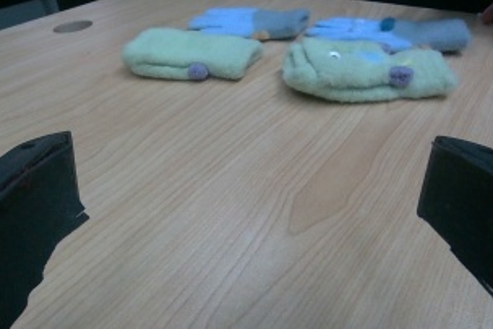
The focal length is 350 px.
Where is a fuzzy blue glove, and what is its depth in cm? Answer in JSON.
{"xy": [252, 23], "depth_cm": 37.1}
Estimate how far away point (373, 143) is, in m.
0.210
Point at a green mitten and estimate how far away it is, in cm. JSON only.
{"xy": [342, 72], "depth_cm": 24.1}
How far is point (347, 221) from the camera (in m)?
0.164
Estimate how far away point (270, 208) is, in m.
0.174
